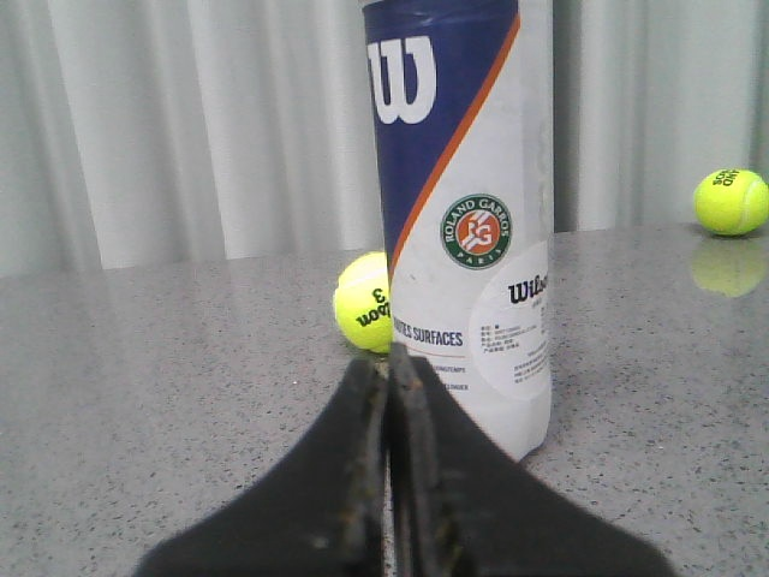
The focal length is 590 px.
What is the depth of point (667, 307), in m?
0.43
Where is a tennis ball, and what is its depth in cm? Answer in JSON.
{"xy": [733, 195], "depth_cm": 56.2}
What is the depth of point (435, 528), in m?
0.07
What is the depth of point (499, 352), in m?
0.25
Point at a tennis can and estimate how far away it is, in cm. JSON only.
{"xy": [460, 69], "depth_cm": 21.4}
